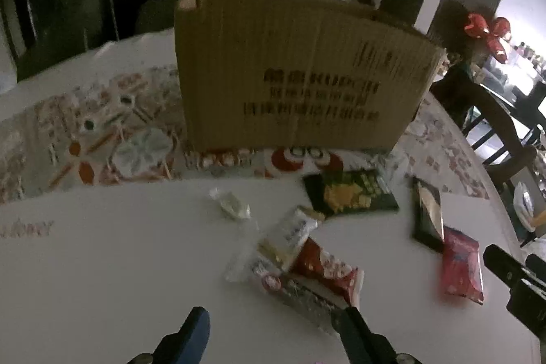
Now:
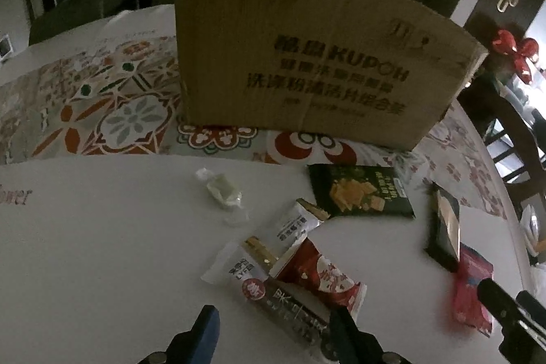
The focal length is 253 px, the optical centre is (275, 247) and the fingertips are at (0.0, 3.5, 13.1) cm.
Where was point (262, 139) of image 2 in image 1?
[260, 158]
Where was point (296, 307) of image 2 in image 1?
[307, 292]
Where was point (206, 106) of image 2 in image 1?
[209, 135]
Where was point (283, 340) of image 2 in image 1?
[300, 320]
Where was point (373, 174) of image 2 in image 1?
[358, 176]
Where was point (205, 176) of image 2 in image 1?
[217, 194]
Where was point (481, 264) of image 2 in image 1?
[465, 242]
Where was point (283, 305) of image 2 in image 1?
[296, 292]
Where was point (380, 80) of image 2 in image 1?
[355, 95]
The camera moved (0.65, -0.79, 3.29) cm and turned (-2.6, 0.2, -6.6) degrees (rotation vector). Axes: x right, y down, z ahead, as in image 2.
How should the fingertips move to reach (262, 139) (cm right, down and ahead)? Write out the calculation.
Same point in image 1: (260, 158)
Lens distortion: small
Corrected for the turn = (260, 158) rotated by (2.6, -0.2, 6.6) degrees = (270, 144)
Parallax in x = 270 - 262 = 8 px, too small to triangulate
Depth by eye: about 20.2 cm
Right of the camera: about -1.0 cm
Down from the camera: about -9.2 cm
From the fingertips = (right, down, depth) - fingertips = (-1.0, -9.2, 20.2) - (0.0, 3.5, 13.1) = (-1.0, -12.7, 7.1) cm
If I closed now, would that point be between the fingertips? no
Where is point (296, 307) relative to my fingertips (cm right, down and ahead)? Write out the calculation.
Same point in image 1: (307, 292)
Lens distortion: small
Corrected for the turn = (307, 292) rotated by (2.6, -0.2, 6.6) degrees = (301, 284)
Parallax in y = 284 - 307 = -23 px
Pixels from centre = 284 - 247 = 37 px
Depth = (focal length * move down - pixels from centre * move ahead) / parallax = (253 * (-0.79) - 37 * 3.29) / (-23) = (-199.87 - 121.73) / (-23) = -321.6 / (-23) = 14.0 cm
Right of the camera = (x - centre x) * depth / focal length = (296 - 275) * 14.0 / 253 = 1.2 cm
Down from the camera = (y - centre y) * depth / focal length = (307 - 247) * 14.0 / 253 = 3.3 cm
From the fingertips = (right, down, depth) - fingertips = (1.2, 3.3, 14.0) - (0.0, 3.5, 13.1) = (1.2, -0.2, 0.9) cm
If I closed now, would that point be between the fingertips? maybe
